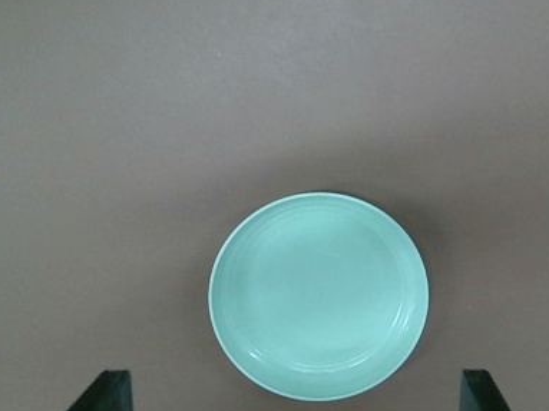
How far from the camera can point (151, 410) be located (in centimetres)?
57.0

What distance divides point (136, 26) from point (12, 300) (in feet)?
0.928

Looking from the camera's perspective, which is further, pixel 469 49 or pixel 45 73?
pixel 45 73

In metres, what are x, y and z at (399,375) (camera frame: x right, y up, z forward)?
(0.123, -0.167, 0.544)

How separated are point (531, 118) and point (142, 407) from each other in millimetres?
463

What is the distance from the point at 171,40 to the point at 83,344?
11.79 inches

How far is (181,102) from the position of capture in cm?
50.0

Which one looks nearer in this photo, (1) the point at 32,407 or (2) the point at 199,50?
(2) the point at 199,50

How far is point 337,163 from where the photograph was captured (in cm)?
50.2

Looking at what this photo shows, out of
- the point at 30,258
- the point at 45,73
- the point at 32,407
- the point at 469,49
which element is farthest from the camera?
the point at 32,407

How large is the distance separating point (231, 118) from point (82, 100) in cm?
13.2

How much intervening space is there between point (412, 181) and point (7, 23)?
1.252 feet

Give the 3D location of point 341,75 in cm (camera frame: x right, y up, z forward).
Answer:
(6.0, 11.6, 48.4)

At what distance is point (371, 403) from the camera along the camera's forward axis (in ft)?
1.813

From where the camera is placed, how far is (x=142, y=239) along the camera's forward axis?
0.532m

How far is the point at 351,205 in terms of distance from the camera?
1.624 ft

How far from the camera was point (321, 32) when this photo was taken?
1.564 feet

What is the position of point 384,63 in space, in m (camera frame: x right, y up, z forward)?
(0.098, 0.126, 0.479)

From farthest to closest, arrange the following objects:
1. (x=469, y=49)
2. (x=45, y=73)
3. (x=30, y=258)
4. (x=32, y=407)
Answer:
(x=32, y=407) > (x=30, y=258) > (x=45, y=73) > (x=469, y=49)

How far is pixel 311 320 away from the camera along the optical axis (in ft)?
1.747

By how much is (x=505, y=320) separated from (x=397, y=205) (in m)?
0.157

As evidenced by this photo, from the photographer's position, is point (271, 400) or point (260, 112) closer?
point (260, 112)

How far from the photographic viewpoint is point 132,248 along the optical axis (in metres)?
0.534
